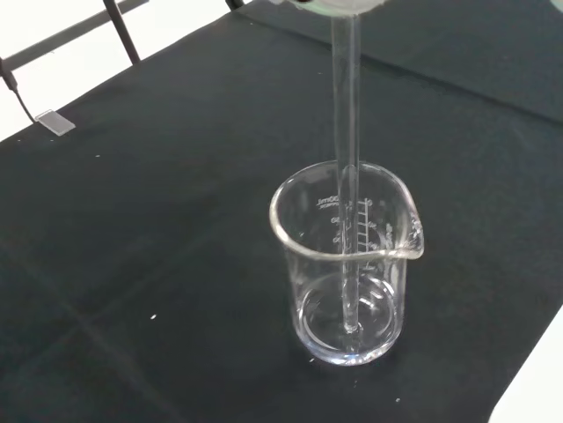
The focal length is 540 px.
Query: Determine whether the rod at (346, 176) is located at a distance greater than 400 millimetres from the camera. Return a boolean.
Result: False
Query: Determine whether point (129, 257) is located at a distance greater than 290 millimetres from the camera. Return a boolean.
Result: True
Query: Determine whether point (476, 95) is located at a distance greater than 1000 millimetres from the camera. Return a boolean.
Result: False
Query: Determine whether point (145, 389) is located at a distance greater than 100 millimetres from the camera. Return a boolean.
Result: True
